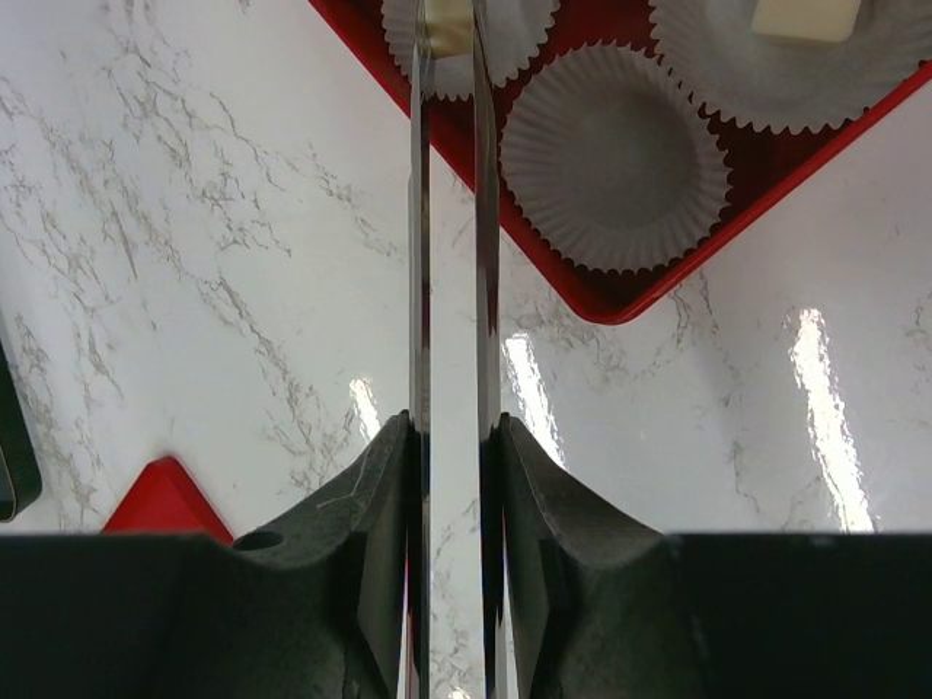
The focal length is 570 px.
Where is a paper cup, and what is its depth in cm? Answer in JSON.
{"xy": [613, 166], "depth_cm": 20.8}
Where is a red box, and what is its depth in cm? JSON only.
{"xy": [768, 163], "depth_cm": 17.4}
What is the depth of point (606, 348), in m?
0.23
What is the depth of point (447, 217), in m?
0.25
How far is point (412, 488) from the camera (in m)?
0.13
